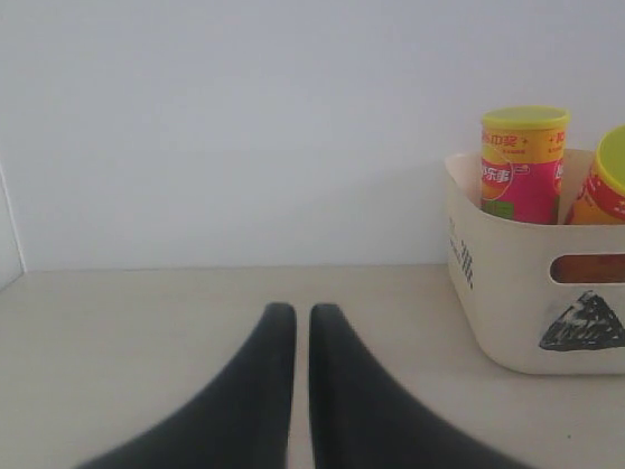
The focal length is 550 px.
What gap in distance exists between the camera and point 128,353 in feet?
1.695

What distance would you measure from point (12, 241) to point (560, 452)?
62.0 cm

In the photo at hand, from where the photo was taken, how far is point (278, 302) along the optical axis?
1.935 feet

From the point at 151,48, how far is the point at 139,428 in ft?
1.229

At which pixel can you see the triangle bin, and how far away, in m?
(559, 296), 0.388 m

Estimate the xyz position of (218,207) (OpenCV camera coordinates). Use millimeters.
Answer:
(-110, -32, 646)

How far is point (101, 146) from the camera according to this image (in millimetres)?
623

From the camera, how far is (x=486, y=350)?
1.522 feet

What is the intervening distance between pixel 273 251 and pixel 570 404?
1.185 feet

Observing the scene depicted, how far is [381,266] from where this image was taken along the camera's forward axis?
0.661m

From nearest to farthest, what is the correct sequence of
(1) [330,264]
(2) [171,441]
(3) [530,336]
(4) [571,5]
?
(2) [171,441]
(3) [530,336]
(4) [571,5]
(1) [330,264]

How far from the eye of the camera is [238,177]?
62.8cm

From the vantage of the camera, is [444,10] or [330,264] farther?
[330,264]

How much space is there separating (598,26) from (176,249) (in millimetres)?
515

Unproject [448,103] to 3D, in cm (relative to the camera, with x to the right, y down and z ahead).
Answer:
(14.3, -13.7, 57.5)

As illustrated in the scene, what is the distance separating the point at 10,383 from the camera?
0.482 meters

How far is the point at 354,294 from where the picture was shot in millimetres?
599

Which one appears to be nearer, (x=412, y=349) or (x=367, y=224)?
(x=412, y=349)
